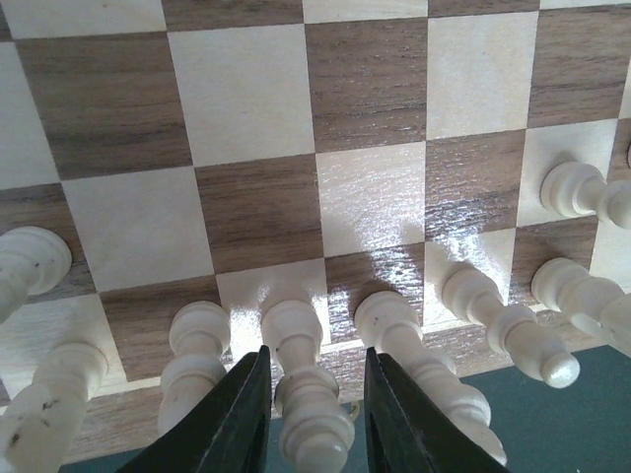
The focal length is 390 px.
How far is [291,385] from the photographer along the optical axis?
0.274ft

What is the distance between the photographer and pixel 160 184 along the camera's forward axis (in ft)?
0.311

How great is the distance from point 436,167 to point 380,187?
0.055 feet

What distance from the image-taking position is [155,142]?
0.091 m

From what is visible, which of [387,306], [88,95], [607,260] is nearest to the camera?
[88,95]

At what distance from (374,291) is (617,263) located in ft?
0.291

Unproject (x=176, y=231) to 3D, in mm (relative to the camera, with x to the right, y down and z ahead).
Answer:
(-36, -2, 100)

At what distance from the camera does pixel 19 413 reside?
0.266 ft

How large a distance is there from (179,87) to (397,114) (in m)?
0.054

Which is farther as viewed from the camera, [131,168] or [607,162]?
[607,162]

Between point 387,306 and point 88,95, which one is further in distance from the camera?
point 387,306

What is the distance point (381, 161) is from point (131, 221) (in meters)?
0.066

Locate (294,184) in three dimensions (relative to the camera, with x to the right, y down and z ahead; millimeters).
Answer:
(-6, -14, 101)

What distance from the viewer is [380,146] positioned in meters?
0.102

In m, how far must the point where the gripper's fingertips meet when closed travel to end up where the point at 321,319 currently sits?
0.024

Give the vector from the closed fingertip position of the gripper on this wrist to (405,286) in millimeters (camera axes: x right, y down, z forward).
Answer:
(27, -19, 24)

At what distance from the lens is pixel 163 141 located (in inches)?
3.60

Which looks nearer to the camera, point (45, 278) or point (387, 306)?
point (45, 278)

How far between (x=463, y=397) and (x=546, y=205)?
0.070 metres

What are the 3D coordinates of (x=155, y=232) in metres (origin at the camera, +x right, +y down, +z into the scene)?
(-0.041, -0.002, 0.098)

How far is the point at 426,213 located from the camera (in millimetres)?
112

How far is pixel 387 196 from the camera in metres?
0.108

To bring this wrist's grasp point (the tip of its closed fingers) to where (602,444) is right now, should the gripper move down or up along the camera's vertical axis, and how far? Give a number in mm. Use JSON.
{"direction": "down", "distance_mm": 78}

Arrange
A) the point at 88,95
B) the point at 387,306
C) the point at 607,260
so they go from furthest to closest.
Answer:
the point at 607,260 > the point at 387,306 > the point at 88,95

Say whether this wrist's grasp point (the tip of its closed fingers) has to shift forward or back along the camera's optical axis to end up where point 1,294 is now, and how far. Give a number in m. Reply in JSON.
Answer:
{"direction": "back", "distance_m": 0.022}

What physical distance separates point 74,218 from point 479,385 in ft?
0.560

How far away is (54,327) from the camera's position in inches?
4.00
